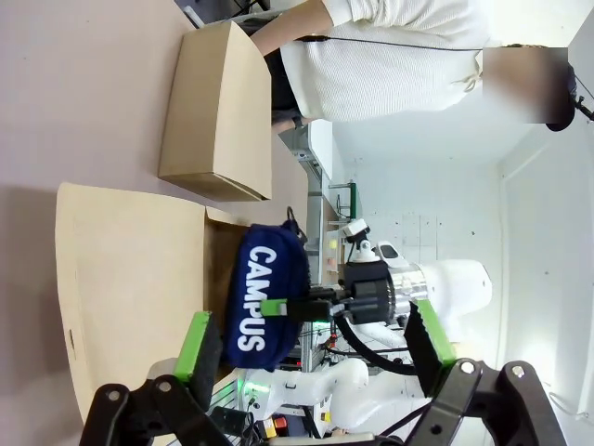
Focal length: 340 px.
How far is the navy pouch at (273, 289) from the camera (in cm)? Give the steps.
Physical size ≈ 10.8 cm
Endpoints: (231, 282), (306, 295)
Size in pixels = √((306 − 231)² + (295 − 282)²) = 76 px
Distance = focal length × physical size ÷ size in pixels = 340 × 10.8 ÷ 76 = 48.3 cm
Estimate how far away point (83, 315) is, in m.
0.21
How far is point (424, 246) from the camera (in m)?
3.39
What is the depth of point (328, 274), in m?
2.34
